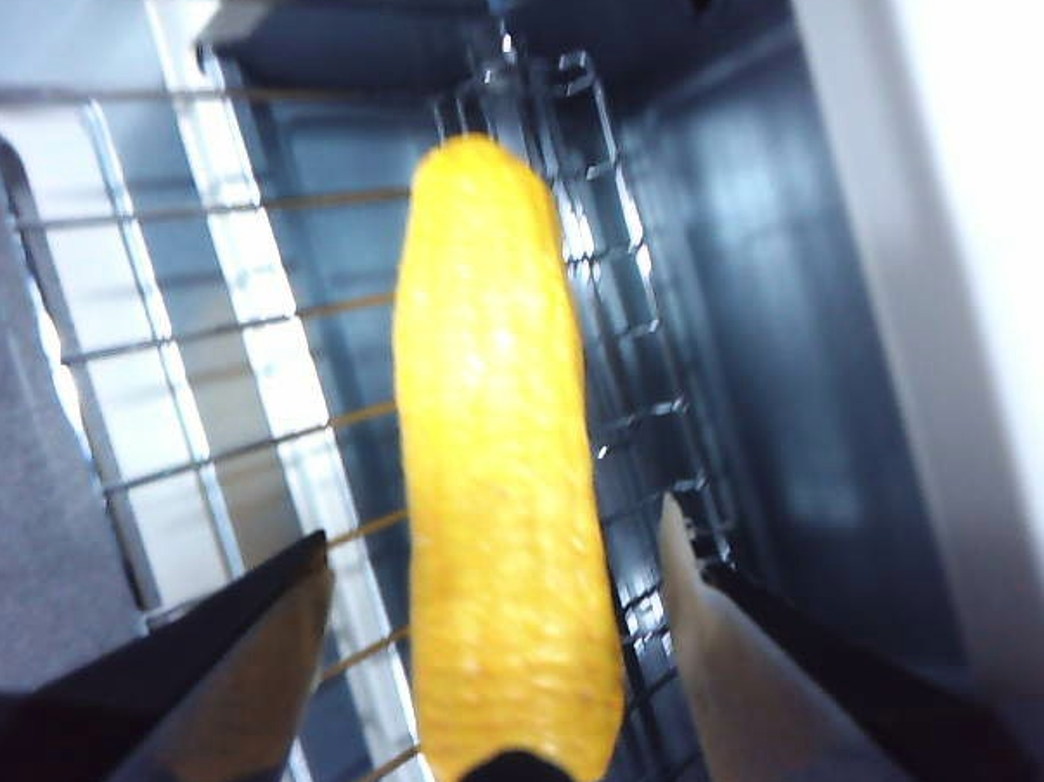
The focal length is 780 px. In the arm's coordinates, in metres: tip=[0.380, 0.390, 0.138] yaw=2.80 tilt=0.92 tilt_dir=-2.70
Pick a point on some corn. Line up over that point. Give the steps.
Corn: pixel (499, 509)
Spot straight below the gripper: (503, 551)
Error right in the picture ≈ -0.004 m
Error up in the picture ≈ 0.007 m
Picture right, in the arm's axes = (cos(yaw), sin(yaw)) = (cos(2.80), sin(2.80)) = (-0.942, 0.335)
Picture up, in the arm's axes = (-sin(yaw), cos(yaw)) = (-0.335, -0.942)
Move = error right * picture right + error up * picture up = -0.004 * (-0.942, 0.335) + 0.007 * (-0.335, -0.942) = (0.001, -0.008) m
Goal = tip + move = (0.380, 0.390) + (0.001, -0.008) = (0.381, 0.382) m
Length of the move = sqrt(0.001^2 + (-0.008)^2) = 0.008 m
Lined up before moving (within 0.02 m)? 0.008 < 0.02, so yes
